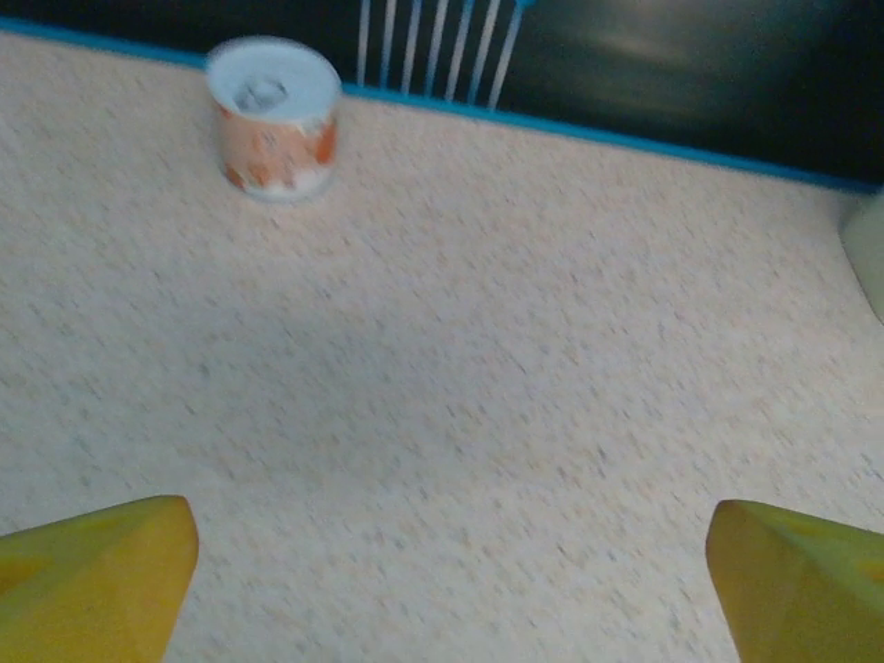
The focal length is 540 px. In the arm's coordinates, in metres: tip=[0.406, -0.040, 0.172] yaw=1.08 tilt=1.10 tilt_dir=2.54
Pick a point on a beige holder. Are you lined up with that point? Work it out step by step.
Beige holder: pixel (274, 89)
Going straight down, the gripper lands at: (369, 630)
Gap right in the picture ≈ -0.083 m
Gap up in the picture ≈ 0.263 m
Picture right, in the arm's axes = (cos(yaw), sin(yaw)) = (cos(1.08), sin(1.08)) = (0.471, 0.882)
Picture up, in the arm's axes = (-sin(yaw), cos(yaw)) = (-0.882, 0.471)
Move = gap right × picture right + gap up × picture up = -0.083 × (0.471, 0.882) + 0.263 × (-0.882, 0.471) = (-0.271, 0.051) m
Goal = tip + move = (0.406, -0.040) + (-0.271, 0.051) = (0.135, 0.011) m
Distance to move = √((-0.271)² + 0.051²) = 0.276 m
Lined up (within 0.02 m)? 0.276 ≥ 0.02, so no
